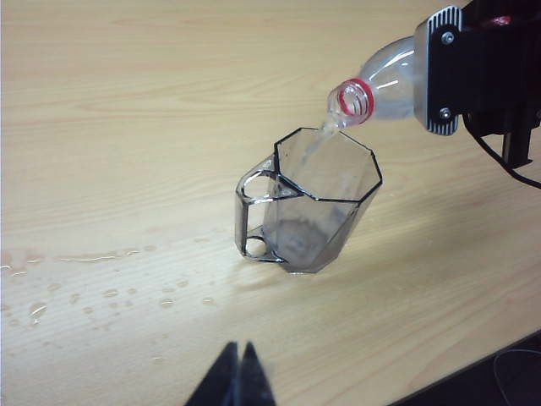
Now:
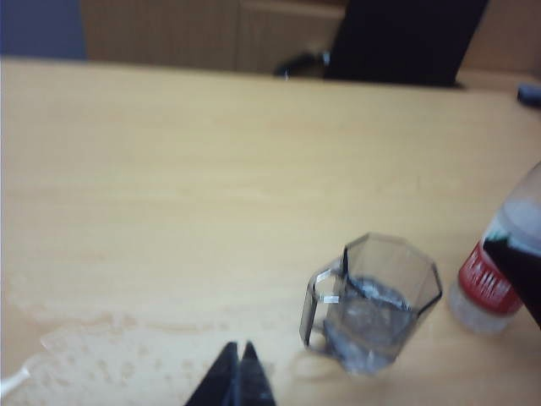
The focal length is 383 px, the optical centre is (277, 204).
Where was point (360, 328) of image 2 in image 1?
[299, 228]
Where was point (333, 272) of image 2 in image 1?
[264, 172]
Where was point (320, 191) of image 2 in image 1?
[248, 92]
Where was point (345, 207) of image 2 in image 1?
[276, 107]
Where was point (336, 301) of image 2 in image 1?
[270, 200]
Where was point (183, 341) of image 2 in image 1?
[103, 269]
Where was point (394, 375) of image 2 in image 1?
[337, 270]
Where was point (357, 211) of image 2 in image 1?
[290, 111]
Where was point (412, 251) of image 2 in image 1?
[350, 140]
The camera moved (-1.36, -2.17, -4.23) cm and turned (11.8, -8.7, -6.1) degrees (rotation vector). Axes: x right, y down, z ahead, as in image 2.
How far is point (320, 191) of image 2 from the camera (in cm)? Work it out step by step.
Match in image 1: (248, 92)
Lens distortion: small
Corrected for the turn = (248, 92) rotated by (-11.8, 8.7, 6.1) degrees = (314, 174)
Shift in y = 174 - 191 = -17 px
Pixels from centre = 174 - 204 = -30 px
Depth = (focal length * move down - pixels from centre * move ahead) / shift = (383 * (-2.17) - (-30) * (-4.23)) / (-17) = (-831.11 - 126.9) / (-17) = -958.01 / (-17) = 56.4 cm
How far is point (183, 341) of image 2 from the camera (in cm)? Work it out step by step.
Match in image 1: (103, 269)
Lens distortion: small
Corrected for the turn = (103, 269) rotated by (-11.8, 8.7, 6.1) degrees = (152, 332)
Shift in x = 152 - 183 = -31 px
Pixels from centre = 152 - 277 = -125 px
Depth = (focal length * move right - pixels from centre * move ahead) / shift = (383 * (-1.36) - (-125) * (-4.23)) / (-31) = (-520.88 - 528.75) / (-31) = -1049.63 / (-31) = 33.9 cm
